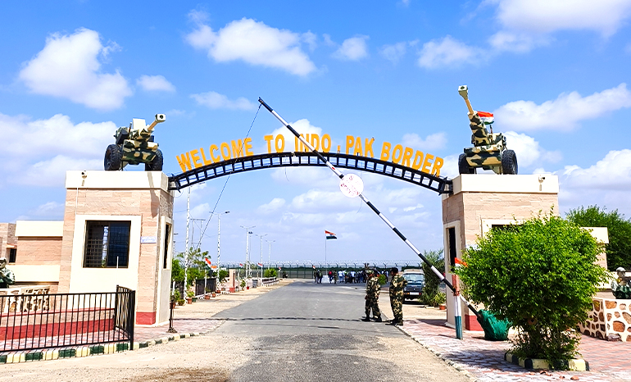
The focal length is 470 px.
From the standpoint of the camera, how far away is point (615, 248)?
129ft

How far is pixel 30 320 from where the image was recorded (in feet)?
40.5

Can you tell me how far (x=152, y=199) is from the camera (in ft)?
54.2

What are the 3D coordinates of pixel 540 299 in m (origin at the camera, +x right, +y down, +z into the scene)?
(4.33, 2.09, 9.06)

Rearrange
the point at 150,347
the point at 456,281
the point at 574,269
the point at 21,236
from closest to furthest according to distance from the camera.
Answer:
the point at 574,269
the point at 150,347
the point at 456,281
the point at 21,236

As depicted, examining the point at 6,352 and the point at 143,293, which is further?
the point at 143,293

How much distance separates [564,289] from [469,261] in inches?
75.3

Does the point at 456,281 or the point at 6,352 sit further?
the point at 456,281

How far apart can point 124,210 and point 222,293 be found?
22.6m

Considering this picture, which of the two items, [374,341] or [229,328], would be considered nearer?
[374,341]

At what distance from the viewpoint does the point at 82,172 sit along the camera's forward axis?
1673 cm

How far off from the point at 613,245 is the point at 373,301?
30.8m

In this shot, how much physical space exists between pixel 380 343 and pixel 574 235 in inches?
227

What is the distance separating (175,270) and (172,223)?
40.4 ft

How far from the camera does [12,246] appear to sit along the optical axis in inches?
1105

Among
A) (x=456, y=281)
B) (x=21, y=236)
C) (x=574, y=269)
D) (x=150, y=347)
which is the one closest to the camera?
(x=574, y=269)

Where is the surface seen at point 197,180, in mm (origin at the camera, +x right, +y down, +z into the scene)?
(-4441, -387, 17781)

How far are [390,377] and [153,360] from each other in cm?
516

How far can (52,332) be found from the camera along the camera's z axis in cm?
1159

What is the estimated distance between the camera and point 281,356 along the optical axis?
1040 centimetres

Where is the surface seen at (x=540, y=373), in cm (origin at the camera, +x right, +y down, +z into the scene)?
(427, 346, 894)

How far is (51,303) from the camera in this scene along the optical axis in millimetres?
16250

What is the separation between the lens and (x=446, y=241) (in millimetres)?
18109
